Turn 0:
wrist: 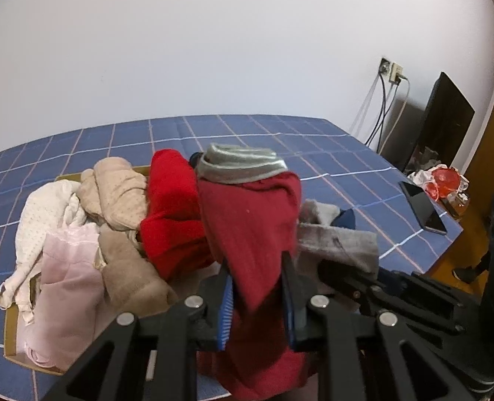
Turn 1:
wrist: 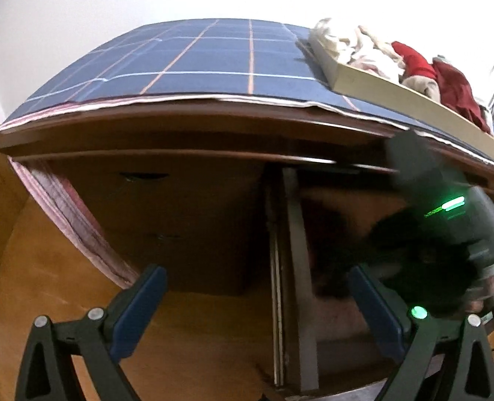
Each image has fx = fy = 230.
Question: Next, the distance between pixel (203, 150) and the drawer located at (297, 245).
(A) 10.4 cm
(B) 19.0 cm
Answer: (A)

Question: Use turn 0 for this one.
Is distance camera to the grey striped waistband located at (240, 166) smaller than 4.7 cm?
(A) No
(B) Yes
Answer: (A)

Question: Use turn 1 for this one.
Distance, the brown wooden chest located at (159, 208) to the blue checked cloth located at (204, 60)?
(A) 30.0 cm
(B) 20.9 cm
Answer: (B)

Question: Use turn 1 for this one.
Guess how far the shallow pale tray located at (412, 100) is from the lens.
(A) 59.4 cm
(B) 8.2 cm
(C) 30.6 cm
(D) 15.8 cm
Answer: (D)

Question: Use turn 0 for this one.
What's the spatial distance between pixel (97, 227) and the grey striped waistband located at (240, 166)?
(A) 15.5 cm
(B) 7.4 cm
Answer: (A)

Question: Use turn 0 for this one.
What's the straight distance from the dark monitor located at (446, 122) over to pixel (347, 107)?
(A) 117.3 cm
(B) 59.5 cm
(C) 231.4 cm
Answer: (B)

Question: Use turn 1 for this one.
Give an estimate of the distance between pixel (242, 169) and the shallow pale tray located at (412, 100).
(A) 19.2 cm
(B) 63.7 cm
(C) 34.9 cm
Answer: (A)

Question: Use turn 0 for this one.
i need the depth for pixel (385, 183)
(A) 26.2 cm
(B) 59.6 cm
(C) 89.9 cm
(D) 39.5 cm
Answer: (D)

